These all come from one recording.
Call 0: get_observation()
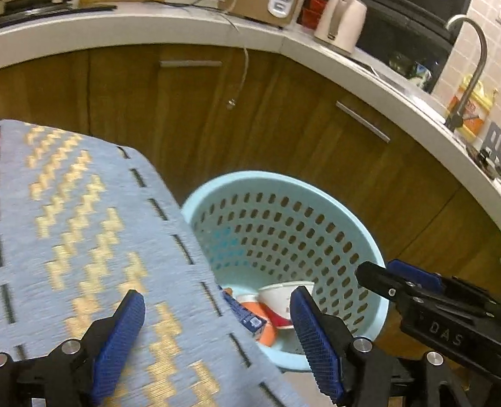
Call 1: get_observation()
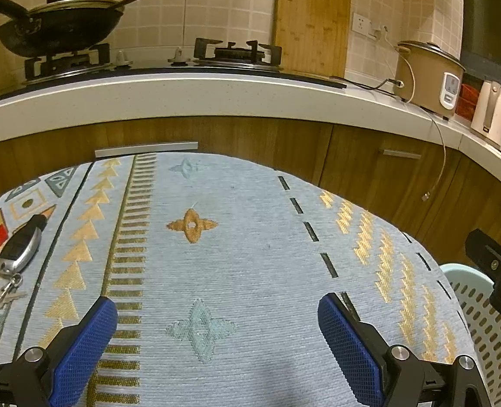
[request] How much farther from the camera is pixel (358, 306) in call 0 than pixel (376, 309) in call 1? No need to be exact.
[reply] 14 cm
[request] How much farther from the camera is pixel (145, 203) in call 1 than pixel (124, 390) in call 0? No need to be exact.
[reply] 15 cm
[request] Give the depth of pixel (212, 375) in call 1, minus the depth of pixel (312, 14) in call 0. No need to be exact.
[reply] -82 cm
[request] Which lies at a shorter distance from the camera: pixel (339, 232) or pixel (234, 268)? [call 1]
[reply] pixel (234, 268)
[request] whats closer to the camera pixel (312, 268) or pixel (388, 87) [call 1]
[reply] pixel (312, 268)
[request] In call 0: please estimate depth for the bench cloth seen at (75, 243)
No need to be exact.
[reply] 14 cm
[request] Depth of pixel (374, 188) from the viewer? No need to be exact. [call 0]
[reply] 56 cm
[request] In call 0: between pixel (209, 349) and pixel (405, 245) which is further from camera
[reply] pixel (405, 245)
